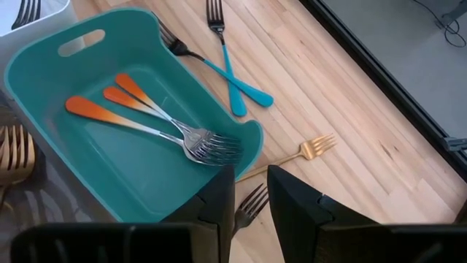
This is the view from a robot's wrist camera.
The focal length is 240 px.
Operator: Tell me the horizontal and vertical moves to align the end effector with the teal tray at (x=44, y=81).
Robot: left by 19.0 centimeters / up by 2.3 centimeters
Operator: Tool tip moves 30 centimeters along its heading. Still short of the teal tray at (x=44, y=81) afterwards? Answer yes or no.
Robot: no
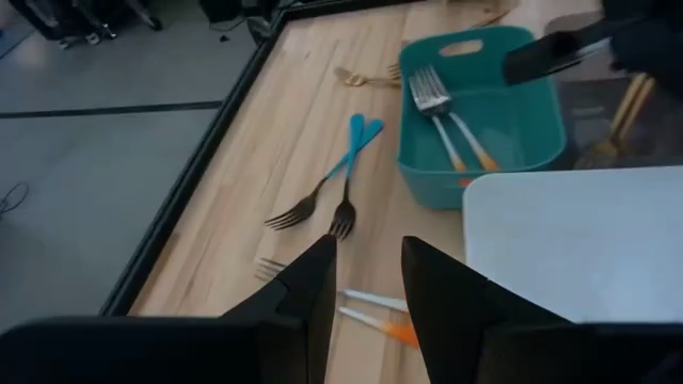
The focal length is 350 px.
Operator: Tool tip moves 50 centimeters along its heading. Still short of the teal tray at (x=539, y=134) afterwards? Answer yes or no.
Robot: no
